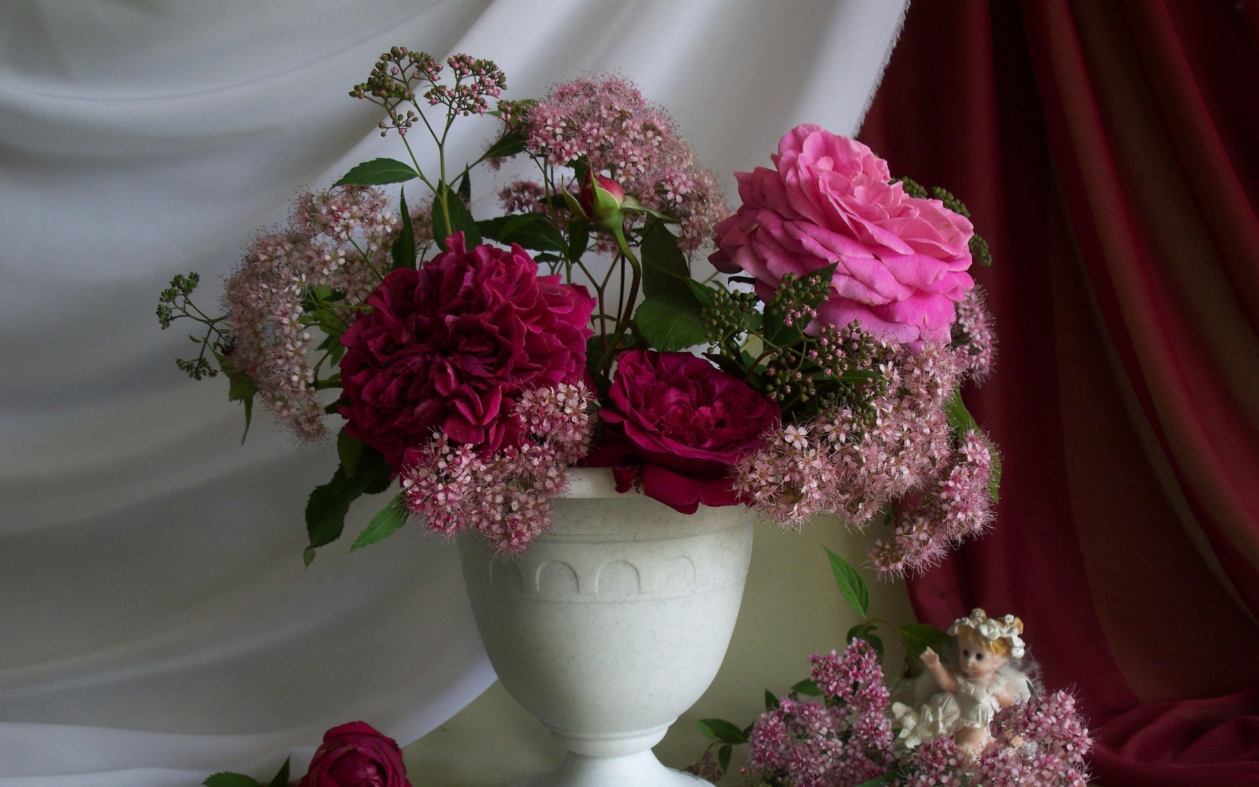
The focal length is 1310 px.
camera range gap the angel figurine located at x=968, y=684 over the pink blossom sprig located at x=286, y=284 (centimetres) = 7.9
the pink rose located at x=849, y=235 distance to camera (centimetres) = 46.1
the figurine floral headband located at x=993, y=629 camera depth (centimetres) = 53.8
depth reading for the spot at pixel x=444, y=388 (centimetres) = 42.3
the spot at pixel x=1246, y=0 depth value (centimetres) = 65.5
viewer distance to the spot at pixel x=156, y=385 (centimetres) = 71.7
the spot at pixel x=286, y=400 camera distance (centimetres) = 47.8
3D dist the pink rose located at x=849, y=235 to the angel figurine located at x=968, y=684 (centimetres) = 21.1
